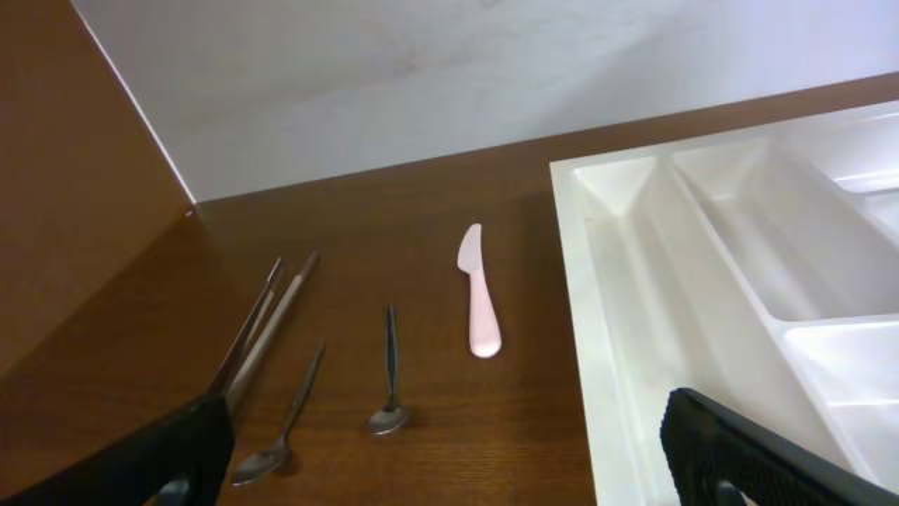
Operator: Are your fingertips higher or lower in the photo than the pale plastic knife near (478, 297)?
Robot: The fingertips are lower in the photo.
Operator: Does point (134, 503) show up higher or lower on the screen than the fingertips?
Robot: Point (134, 503) is lower in the camera image.
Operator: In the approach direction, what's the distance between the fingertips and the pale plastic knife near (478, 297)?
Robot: Something like 23.2 cm.
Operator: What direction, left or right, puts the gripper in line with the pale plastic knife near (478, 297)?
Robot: I'm going with right.
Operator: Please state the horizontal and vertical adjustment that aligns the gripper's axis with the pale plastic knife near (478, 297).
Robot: Move 2.1 cm to the right and 11.3 cm down.
